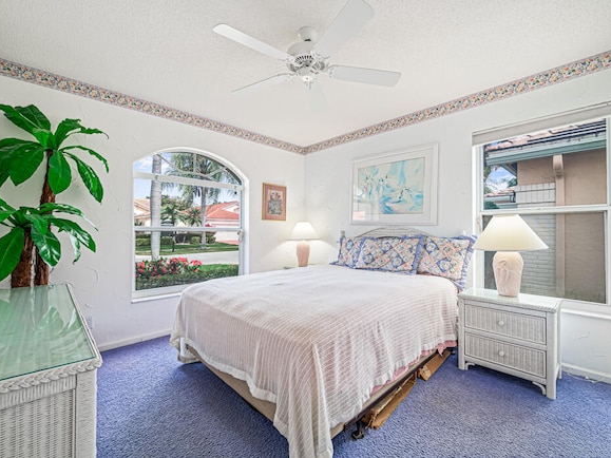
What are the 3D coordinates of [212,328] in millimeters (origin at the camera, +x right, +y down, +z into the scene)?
(-623, 666, 1890)

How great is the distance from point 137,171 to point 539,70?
3.86 metres

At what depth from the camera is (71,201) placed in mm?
2489

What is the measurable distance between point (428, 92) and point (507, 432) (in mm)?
2727

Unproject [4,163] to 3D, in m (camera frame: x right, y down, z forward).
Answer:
(-2.12, -0.46, 1.94)

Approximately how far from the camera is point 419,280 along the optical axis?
8.20ft

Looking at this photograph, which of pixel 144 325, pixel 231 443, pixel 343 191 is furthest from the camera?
pixel 343 191

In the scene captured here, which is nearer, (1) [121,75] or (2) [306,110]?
(1) [121,75]

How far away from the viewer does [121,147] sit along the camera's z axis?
2.81 metres

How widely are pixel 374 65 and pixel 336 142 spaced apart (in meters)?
1.83

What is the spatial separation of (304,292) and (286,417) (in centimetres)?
80

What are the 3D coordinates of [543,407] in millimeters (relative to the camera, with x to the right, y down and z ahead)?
(1516, 1142, 1893)

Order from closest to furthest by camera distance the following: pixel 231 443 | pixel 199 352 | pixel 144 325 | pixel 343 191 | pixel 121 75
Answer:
pixel 231 443 → pixel 199 352 → pixel 121 75 → pixel 144 325 → pixel 343 191

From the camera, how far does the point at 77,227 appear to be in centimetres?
202

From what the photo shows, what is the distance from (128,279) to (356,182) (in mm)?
2932

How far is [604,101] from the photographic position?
2.30 meters

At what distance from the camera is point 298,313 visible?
62.3 inches

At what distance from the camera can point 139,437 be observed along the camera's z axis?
5.10 feet

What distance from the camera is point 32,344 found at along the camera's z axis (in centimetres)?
76

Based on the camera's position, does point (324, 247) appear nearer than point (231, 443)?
No

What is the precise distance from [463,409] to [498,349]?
0.62 m

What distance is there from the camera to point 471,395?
2016mm

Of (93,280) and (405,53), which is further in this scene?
(93,280)
